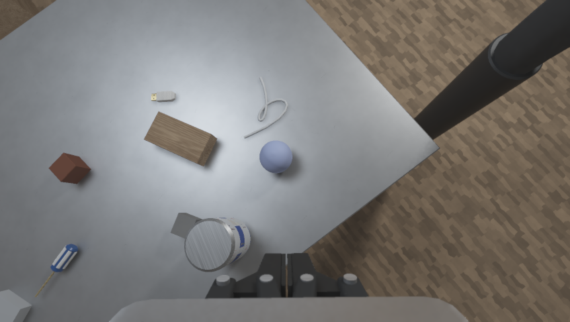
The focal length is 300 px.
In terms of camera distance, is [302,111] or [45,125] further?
[45,125]

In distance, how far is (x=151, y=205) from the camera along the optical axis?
1.794ft

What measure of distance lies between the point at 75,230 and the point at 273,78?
0.47 m

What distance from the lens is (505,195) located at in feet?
4.12

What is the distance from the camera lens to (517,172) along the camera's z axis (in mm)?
1267

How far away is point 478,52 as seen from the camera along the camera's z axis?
4.523 ft

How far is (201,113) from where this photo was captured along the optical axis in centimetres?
57.0

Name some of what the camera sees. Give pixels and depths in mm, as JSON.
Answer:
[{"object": "screwdriver", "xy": [62, 261], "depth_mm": 523}, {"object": "plug", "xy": [163, 96], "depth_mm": 574}, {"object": "can", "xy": [216, 243], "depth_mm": 413}, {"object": "block", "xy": [183, 224], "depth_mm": 503}, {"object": "ball", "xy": [275, 156], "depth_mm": 482}]

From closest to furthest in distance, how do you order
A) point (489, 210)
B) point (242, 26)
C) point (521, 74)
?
point (521, 74) → point (242, 26) → point (489, 210)

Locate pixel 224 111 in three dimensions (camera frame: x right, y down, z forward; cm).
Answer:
(-11.5, -9.4, 56.6)

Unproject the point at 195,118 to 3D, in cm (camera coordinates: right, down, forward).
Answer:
(-17.3, -8.2, 57.0)

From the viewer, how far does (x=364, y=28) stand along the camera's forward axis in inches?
57.39

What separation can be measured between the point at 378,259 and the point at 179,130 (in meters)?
1.05

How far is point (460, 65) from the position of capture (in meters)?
1.38

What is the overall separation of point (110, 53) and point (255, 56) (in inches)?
12.05

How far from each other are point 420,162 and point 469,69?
23.2 centimetres

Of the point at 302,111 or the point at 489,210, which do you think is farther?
the point at 489,210

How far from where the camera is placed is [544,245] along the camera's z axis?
120.6 cm
